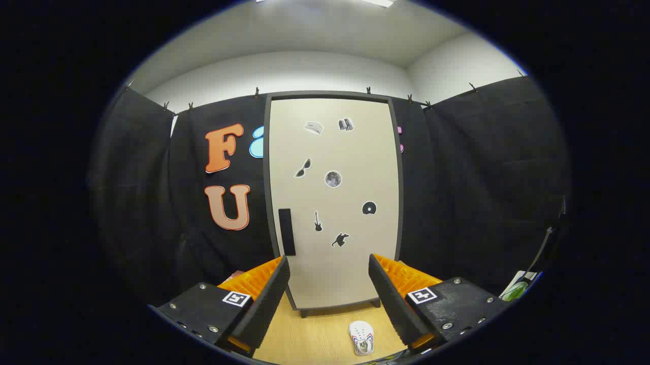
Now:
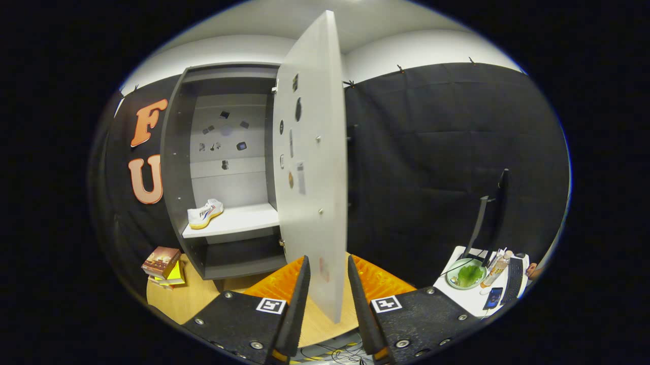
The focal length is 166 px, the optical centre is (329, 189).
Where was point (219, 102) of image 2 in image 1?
hidden
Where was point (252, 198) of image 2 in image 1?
hidden
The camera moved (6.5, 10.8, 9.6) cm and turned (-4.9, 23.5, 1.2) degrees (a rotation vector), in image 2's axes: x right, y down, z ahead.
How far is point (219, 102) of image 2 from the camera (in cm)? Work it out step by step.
Same point in image 1: hidden, so can't triangulate
Depth by eye: about 51.3 cm
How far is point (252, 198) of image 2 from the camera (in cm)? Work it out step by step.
Same point in image 1: hidden, so can't triangulate
Depth by eye: about 66.5 cm
